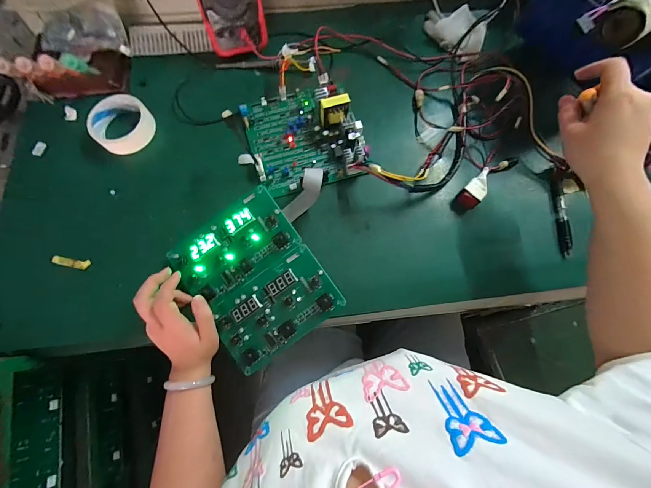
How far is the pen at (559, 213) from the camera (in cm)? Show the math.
Edges: (556, 167), (565, 258)
True size across the view ≈ 14.1 cm
Size in the image = √((565 − 556)² + (258 − 167)²) = 91 px
Focal length ≈ 290 px
Depth = focal length × true size ÷ size in the image = 290 × 14.1 ÷ 91 = 44.9 cm
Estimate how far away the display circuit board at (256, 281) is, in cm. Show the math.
Edges: (210, 221), (299, 339)
True size across the view ≈ 19.9 cm
Size in the image = √((299 − 210)² + (339 − 221)²) = 148 px
Depth = focal length × true size ÷ size in the image = 290 × 19.9 ÷ 148 = 39.0 cm
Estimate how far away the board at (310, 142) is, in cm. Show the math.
Edges: (249, 153), (361, 123)
True size across the view ≈ 18.2 cm
Size in the image = √((361 − 249)² + (153 − 123)²) = 116 px
Depth = focal length × true size ÷ size in the image = 290 × 18.2 ÷ 116 = 45.5 cm
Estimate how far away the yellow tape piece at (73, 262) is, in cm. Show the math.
Edges: (50, 260), (90, 266)
True size across the view ≈ 5.8 cm
Size in the image = √((90 − 50)² + (266 − 260)²) = 40 px
Depth = focal length × true size ÷ size in the image = 290 × 5.8 ÷ 40 = 42.0 cm
